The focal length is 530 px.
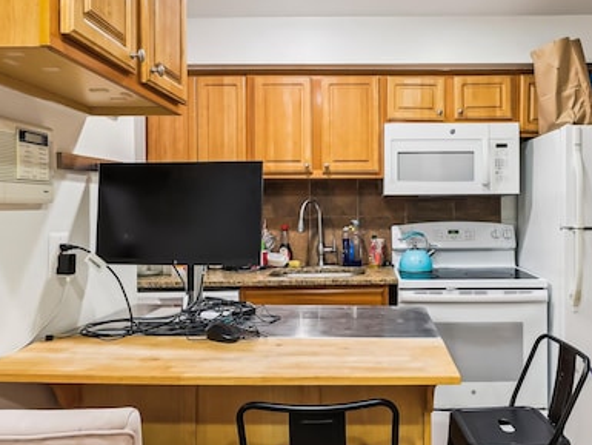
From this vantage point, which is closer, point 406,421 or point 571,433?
point 406,421

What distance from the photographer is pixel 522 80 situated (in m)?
2.95

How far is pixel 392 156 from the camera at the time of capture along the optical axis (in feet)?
9.83

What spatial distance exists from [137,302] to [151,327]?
634 millimetres

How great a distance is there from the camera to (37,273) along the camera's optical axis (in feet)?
5.40

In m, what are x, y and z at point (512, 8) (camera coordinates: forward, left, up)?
(2.77, -1.21, 1.20)

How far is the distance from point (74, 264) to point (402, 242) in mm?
2081

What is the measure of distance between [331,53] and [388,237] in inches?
48.1

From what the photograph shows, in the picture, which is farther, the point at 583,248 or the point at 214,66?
the point at 214,66

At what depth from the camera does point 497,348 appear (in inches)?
102

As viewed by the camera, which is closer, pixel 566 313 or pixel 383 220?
pixel 566 313

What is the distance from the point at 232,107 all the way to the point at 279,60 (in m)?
0.39

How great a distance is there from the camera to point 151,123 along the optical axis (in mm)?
3278

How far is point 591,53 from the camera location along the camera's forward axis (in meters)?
2.81

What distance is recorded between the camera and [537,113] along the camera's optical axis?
115 inches

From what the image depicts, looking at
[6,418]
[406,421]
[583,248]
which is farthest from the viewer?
[583,248]

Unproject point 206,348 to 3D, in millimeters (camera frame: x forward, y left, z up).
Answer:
(1456, 228, -331)

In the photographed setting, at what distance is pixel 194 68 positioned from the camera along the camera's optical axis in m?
3.22

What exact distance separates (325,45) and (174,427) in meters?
2.24

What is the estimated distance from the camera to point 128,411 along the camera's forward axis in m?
1.00

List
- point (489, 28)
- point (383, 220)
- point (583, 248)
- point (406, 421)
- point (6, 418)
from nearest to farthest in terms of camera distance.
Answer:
point (6, 418), point (406, 421), point (583, 248), point (489, 28), point (383, 220)

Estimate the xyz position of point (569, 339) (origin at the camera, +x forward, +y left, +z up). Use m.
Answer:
(2.38, -1.30, -0.56)

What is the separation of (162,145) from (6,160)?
182 centimetres
